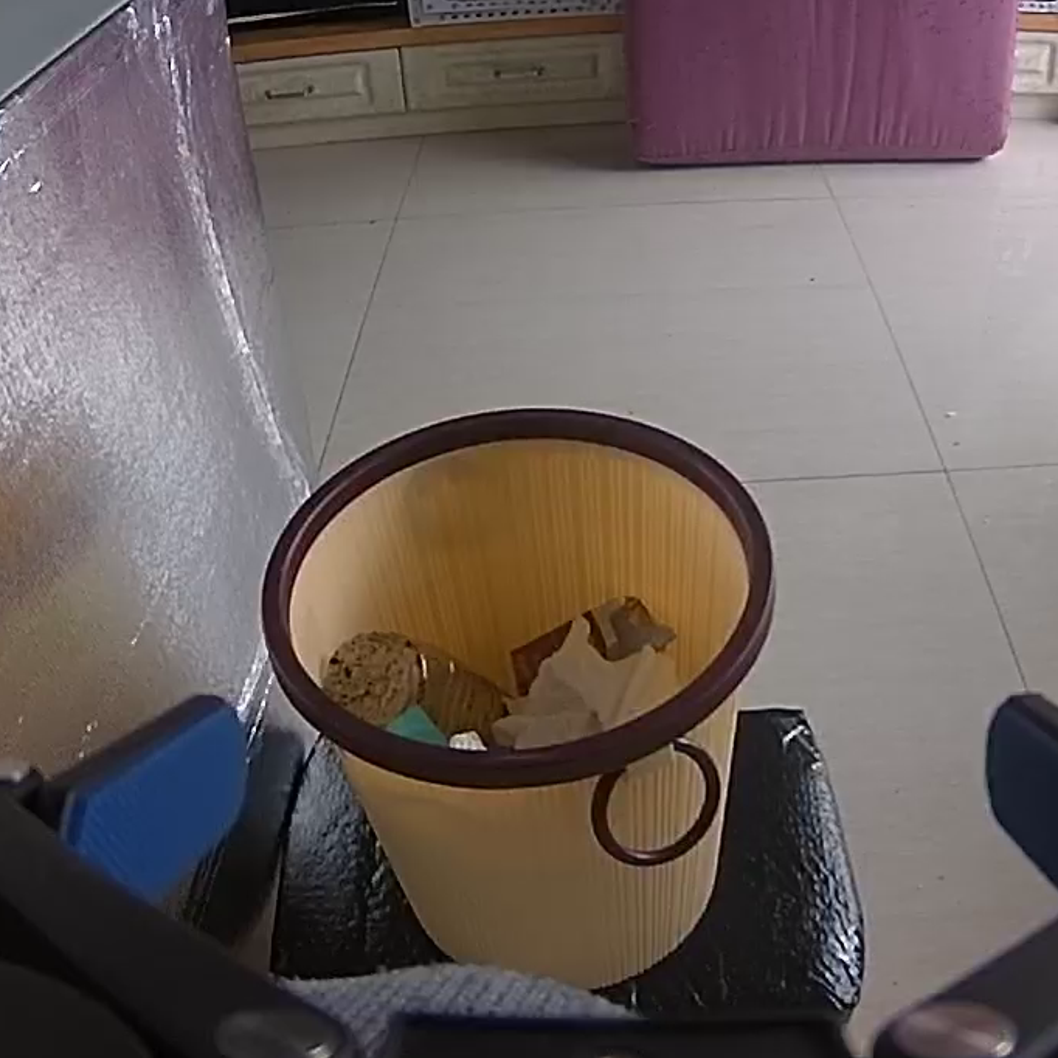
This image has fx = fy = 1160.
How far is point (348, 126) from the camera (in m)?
2.335
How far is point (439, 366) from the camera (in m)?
1.659
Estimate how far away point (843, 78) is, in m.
2.058
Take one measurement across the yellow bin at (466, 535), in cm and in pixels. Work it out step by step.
Actual size ≈ 22.6 cm
Edges: (264, 629), (732, 730)
Size in the image = √((732 − 264)² + (730 − 629)²) = 479 px
